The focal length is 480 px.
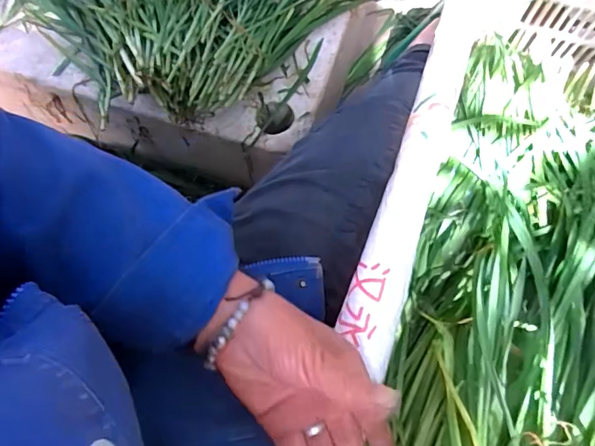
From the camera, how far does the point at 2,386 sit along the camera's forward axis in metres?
0.21

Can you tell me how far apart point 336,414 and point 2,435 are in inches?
8.24

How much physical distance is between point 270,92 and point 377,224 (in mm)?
303

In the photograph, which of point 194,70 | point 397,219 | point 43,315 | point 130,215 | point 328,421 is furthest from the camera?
point 194,70

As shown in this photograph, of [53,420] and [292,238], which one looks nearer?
[53,420]

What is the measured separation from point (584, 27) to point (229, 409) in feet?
1.77

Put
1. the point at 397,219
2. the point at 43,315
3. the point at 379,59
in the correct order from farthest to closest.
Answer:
the point at 379,59, the point at 397,219, the point at 43,315

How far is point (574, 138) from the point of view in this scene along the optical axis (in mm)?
505

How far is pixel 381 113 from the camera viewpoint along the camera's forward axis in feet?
1.49

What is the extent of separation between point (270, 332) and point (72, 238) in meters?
0.13

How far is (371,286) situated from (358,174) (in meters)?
0.10

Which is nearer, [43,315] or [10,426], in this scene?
[10,426]

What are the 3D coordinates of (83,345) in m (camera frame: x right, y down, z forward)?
(-0.105, 0.059, 0.250)

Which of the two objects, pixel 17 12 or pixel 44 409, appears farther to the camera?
pixel 17 12

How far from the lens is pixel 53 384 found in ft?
0.70

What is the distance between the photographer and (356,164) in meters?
0.43

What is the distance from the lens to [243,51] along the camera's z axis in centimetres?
56.8

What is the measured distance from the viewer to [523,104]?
0.48 m

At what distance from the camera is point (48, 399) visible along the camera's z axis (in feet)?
0.68

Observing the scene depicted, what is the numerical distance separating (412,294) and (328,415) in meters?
0.20

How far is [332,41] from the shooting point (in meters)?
0.66

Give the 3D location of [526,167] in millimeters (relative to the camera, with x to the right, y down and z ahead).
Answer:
(240, -59, 487)

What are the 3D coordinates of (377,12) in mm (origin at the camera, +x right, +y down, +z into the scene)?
(149, -392, 854)
